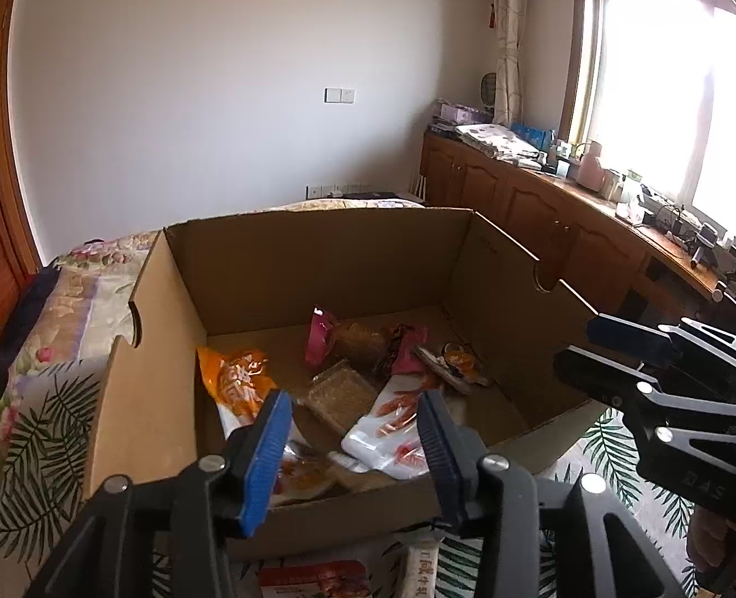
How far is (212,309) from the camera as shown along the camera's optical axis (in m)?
0.302

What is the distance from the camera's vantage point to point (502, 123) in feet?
5.523

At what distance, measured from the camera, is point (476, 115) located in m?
1.753

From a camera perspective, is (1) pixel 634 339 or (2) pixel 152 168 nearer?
(1) pixel 634 339

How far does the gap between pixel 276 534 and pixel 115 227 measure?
2.102 metres

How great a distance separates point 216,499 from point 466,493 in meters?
0.059

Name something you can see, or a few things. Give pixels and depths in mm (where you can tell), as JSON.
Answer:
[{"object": "pink packet", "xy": [319, 333], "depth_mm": 299}, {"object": "orange packet", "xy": [234, 380], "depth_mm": 251}, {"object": "leaf-print bedspread", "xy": [48, 430]}, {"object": "cardboard box", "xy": [314, 264], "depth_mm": 312}, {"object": "small white bar", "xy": [422, 578], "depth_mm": 150}]

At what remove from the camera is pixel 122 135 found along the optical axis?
1289 mm

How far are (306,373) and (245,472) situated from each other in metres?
0.229

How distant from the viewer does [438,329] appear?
1.188 ft

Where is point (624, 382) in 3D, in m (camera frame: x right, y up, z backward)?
(0.109, -0.034, -0.110)

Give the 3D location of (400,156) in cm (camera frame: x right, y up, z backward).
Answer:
(21.7, 92.8, -206.8)

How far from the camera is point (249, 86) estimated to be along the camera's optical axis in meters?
1.462

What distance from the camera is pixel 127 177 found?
1434 mm

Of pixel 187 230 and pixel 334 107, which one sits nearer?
pixel 187 230

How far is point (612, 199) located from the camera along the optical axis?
48.52 inches

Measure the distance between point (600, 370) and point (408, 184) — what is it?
2253 millimetres
